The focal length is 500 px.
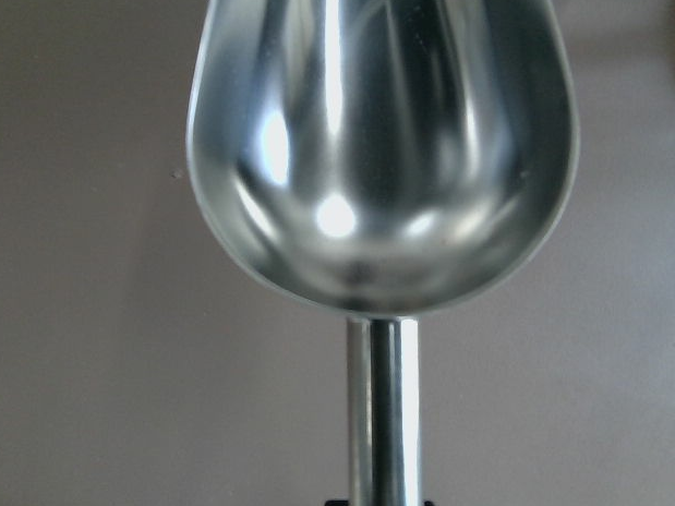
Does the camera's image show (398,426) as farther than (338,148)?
No

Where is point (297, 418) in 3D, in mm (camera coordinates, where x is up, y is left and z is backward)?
(-122, 30, -371)

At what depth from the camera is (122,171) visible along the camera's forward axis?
1.063ft

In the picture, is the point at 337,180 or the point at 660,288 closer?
the point at 337,180

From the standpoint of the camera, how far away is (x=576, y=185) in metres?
0.369

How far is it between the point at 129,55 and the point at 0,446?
278 mm

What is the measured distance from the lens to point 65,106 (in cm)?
31.3

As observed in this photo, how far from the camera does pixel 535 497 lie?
41.4 cm

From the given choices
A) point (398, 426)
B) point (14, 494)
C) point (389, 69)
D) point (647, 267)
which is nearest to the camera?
point (398, 426)

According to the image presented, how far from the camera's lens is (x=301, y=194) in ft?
0.428

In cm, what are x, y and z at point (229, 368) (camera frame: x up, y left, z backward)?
(-8.2, 7.7, -35.8)

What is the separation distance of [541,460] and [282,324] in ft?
0.789

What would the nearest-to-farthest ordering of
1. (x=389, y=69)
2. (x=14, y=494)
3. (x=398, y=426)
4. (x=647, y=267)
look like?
(x=398, y=426) → (x=389, y=69) → (x=14, y=494) → (x=647, y=267)

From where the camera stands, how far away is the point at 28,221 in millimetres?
322

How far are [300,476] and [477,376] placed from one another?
0.154 metres

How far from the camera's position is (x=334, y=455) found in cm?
38.1

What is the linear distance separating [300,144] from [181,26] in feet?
0.760

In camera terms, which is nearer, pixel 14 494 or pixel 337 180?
pixel 337 180

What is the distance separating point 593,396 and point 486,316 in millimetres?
118

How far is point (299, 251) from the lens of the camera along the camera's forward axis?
0.419ft

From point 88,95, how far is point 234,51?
22.7 centimetres

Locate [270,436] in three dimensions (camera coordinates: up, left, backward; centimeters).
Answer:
(-13.5, 4.9, -37.1)

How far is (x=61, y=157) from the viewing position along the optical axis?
317mm
